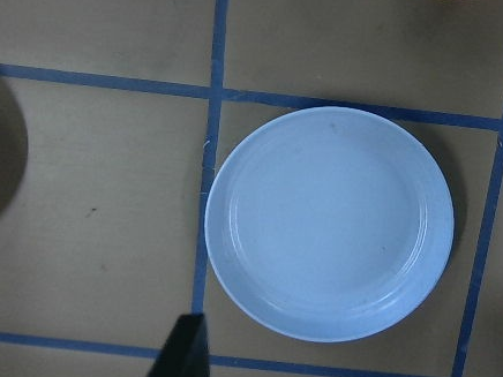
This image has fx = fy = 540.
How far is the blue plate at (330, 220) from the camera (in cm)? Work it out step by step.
Actual size ≈ 20.0 cm
Edges: (205, 224), (452, 224)
Apparent size = 452 − 205 = 247 px
Distance from the camera = focal length × actual size ÷ apparent size = 540 × 20.0 ÷ 247 = 43.7 cm
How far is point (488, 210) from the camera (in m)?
0.456
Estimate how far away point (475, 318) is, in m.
0.476
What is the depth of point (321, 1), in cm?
42.1
